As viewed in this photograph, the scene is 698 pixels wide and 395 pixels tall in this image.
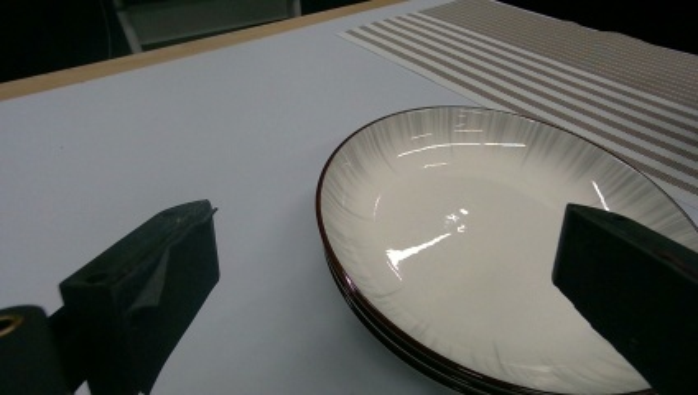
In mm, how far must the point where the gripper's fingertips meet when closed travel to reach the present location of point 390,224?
99

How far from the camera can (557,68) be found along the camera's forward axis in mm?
401

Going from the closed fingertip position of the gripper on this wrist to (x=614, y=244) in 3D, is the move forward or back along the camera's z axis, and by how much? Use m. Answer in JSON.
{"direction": "back", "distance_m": 0.040}

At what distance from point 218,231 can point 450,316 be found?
0.478 feet

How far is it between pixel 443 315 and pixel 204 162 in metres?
0.202

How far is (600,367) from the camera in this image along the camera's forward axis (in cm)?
14.5

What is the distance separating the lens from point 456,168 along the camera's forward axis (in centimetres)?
24.7

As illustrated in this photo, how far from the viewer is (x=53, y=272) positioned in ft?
0.645

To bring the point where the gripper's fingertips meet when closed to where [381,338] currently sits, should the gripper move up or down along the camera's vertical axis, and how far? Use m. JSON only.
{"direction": "down", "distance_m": 0.050}

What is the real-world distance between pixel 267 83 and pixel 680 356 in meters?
0.363

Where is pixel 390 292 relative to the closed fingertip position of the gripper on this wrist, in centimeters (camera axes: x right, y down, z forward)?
(1.1, 4.0, 6.6)

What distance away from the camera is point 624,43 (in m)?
0.462

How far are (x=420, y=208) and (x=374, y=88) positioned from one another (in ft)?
0.595

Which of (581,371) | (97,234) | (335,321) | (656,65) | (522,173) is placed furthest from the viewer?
(656,65)

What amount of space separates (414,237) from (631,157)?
0.695ft

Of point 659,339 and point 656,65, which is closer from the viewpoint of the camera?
point 659,339

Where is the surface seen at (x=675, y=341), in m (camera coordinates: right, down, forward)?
(0.057, 0.025, 0.062)

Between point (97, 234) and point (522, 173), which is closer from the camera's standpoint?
point (97, 234)

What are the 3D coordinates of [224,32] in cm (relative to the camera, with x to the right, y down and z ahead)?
(-56.7, -75.4, 161.6)

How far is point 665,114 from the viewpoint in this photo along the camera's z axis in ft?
1.093

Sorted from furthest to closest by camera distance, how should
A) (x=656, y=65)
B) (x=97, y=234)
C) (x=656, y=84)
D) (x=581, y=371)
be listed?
(x=656, y=65) > (x=656, y=84) > (x=97, y=234) > (x=581, y=371)

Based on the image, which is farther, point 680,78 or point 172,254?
point 680,78

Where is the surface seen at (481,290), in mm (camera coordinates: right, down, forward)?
(69, 48, 185)

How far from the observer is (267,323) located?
0.182 metres

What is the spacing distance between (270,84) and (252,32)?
169 millimetres

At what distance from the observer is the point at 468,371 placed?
0.120 m

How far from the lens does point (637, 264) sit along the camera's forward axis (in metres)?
0.068
